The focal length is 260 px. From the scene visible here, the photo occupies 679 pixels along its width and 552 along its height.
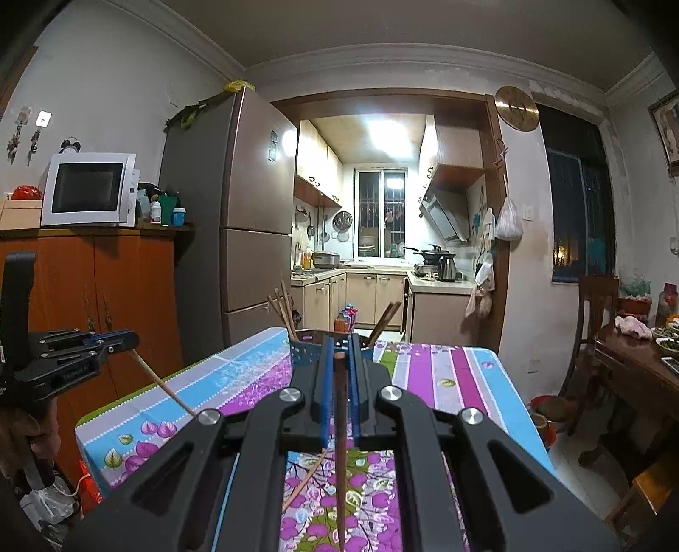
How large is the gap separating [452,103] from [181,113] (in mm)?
1719

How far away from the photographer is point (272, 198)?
1.277m

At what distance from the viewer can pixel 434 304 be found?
1742 mm

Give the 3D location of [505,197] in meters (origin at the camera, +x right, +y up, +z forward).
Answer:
(0.999, 0.511, 1.303)

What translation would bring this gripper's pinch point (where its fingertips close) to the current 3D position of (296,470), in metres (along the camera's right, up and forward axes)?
(-0.064, -0.226, 0.159)

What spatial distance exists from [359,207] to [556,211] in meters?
2.840

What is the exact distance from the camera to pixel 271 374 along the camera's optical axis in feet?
1.901

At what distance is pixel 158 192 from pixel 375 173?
128.75 inches

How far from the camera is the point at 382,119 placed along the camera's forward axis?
219.7 cm

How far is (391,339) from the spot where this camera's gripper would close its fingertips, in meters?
2.995

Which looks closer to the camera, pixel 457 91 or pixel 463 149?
pixel 457 91

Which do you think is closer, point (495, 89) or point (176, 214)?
point (176, 214)

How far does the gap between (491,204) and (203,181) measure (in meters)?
1.716

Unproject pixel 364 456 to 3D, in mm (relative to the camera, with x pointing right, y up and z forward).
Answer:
(35, -260, 323)

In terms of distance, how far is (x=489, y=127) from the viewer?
4.272 feet

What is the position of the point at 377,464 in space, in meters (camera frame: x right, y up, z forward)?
(0.051, -0.264, 0.304)

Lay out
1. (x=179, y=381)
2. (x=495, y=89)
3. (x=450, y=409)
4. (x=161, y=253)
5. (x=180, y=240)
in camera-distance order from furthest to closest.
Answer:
(x=495, y=89) > (x=180, y=240) > (x=161, y=253) > (x=179, y=381) > (x=450, y=409)

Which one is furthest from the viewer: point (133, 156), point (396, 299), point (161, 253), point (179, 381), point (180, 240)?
point (396, 299)

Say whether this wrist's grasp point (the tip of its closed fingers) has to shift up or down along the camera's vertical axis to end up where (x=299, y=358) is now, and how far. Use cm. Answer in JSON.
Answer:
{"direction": "down", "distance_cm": 9.7}

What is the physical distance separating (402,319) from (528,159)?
239.2 cm

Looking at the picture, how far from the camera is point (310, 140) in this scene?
231.0 centimetres

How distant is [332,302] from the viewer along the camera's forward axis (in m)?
2.723

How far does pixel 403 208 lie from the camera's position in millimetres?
3646

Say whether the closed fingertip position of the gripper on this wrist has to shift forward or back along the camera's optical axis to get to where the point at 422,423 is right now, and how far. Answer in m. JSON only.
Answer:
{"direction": "back", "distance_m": 0.068}

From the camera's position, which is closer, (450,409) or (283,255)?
(450,409)

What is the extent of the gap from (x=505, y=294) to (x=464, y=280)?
81.9 cm

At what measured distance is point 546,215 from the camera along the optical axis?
1244 mm
